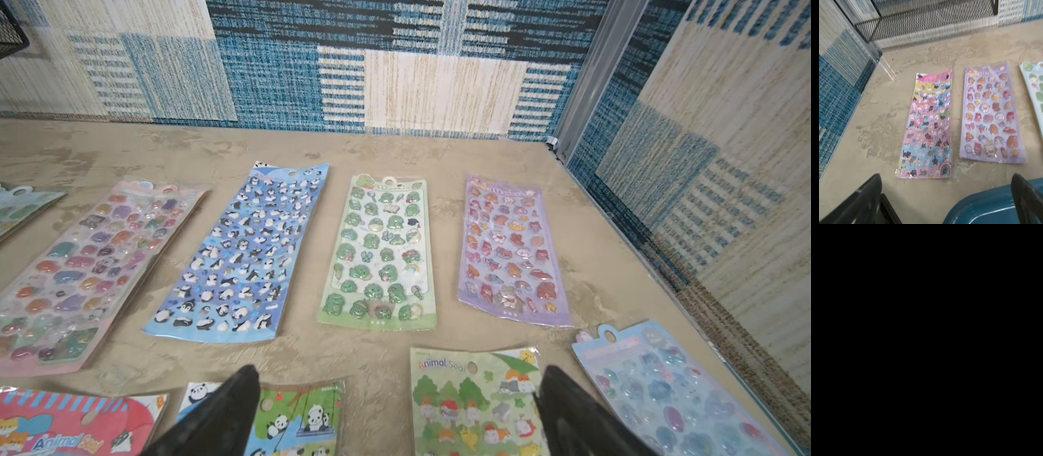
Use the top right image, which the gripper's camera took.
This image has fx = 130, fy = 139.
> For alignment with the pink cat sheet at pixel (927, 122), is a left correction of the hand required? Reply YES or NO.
YES
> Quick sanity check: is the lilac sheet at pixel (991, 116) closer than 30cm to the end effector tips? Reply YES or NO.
YES
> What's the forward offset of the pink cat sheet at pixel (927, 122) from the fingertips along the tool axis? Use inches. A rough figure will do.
Around 6in
